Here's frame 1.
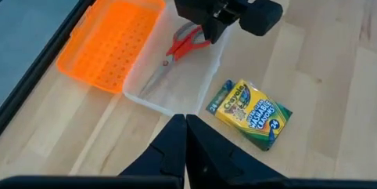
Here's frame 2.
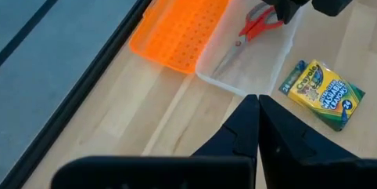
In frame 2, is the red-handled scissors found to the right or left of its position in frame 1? Right.
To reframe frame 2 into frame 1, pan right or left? Right.
